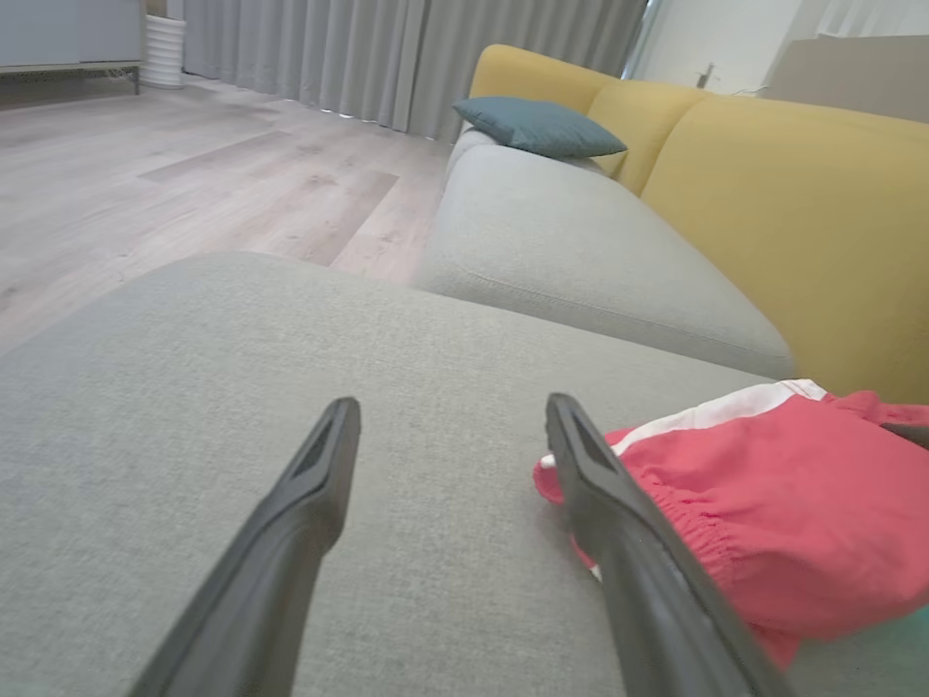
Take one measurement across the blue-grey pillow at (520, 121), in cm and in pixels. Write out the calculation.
Actual size ≈ 64.5 cm
Edges: (456, 104), (625, 149)
Apparent size = √((625 − 456)² + (149 − 104)²) = 175 px
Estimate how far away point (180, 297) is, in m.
0.360
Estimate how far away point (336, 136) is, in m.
2.760
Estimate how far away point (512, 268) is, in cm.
64.7
